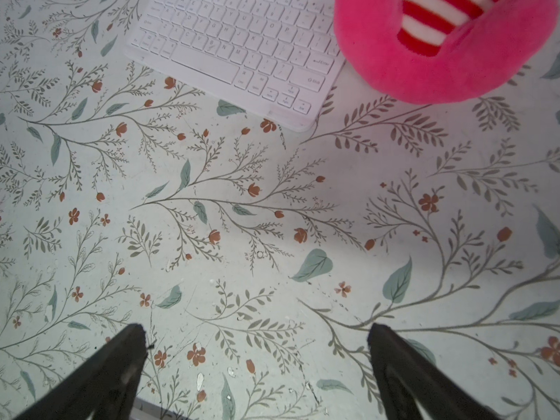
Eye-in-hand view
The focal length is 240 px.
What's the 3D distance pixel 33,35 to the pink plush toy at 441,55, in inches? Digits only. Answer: 20
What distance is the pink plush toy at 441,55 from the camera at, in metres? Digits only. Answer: 0.15
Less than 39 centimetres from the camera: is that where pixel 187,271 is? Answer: Yes
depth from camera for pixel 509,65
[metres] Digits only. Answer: 0.14
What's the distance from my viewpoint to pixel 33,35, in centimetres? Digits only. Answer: 31
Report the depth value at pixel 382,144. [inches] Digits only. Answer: 8
